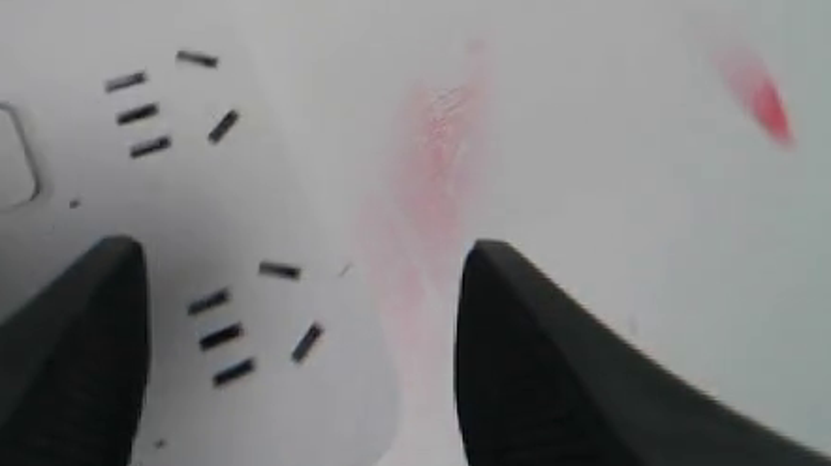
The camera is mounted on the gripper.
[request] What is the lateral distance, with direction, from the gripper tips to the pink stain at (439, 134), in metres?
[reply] 0.035 metres right
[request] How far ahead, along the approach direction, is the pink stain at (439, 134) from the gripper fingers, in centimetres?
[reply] 10.7 centimetres
